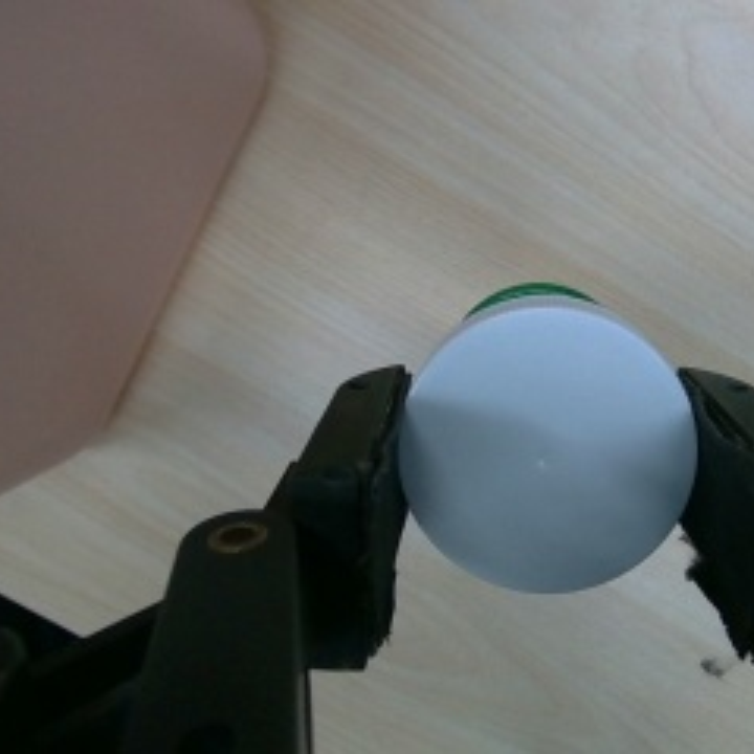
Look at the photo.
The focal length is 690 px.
I'd like to know the width of the white-capped bottle. Tell me briefly. -> 3.9cm wide.
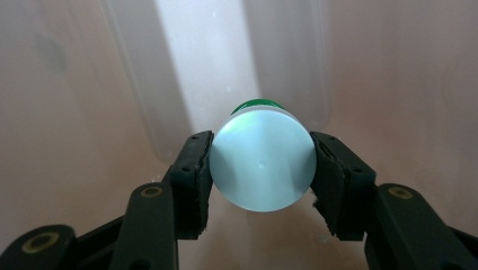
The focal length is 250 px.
I'd like to know the width of the small bottle. Tell me briefly. -> 3.9cm wide.
